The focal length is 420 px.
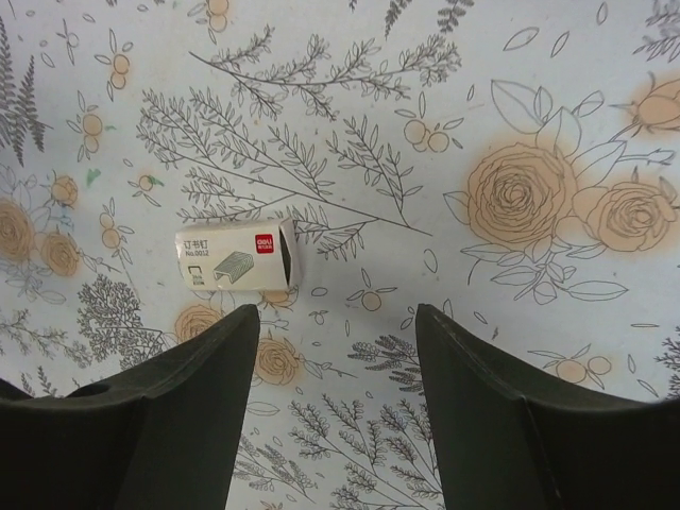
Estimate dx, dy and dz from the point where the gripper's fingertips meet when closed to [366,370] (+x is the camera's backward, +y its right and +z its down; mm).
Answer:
(-53, 14, 35)

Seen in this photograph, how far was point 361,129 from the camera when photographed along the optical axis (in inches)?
6.95

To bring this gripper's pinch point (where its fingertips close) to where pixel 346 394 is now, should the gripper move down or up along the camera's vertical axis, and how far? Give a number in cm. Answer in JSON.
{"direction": "down", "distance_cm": 4.9}

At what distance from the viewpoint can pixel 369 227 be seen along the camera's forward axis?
186 mm

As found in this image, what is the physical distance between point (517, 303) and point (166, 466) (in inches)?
5.80

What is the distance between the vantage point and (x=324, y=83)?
17.7 cm

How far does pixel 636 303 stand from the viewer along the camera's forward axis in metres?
0.160

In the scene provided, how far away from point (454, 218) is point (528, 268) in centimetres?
3.6

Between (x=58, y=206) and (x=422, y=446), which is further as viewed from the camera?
(x=58, y=206)

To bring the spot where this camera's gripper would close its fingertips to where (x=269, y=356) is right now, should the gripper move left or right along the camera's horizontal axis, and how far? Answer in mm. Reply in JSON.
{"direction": "left", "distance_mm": 36}

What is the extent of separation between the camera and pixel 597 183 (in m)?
0.155

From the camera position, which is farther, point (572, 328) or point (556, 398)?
point (572, 328)

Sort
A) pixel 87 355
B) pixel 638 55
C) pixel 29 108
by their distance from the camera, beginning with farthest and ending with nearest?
pixel 87 355 > pixel 29 108 > pixel 638 55

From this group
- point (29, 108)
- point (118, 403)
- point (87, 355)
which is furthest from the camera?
point (87, 355)

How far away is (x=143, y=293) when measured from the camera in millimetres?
234

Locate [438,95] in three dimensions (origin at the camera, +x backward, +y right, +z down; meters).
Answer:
(-0.164, 0.039, -0.065)

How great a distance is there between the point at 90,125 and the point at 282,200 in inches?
4.55

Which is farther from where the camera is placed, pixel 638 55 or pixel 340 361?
pixel 340 361

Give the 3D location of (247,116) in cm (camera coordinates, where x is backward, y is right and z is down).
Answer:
(-19.1, -4.3, -6.6)

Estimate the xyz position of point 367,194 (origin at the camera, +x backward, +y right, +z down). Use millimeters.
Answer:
(-182, 12, -28)

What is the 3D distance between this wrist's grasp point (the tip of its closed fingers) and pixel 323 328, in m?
0.057

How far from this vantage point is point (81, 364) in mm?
263

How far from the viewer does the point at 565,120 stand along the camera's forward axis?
153 millimetres

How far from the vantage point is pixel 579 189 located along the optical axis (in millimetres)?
157

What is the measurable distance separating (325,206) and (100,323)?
0.536 feet

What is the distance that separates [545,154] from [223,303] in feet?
0.540

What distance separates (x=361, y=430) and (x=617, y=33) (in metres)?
0.198
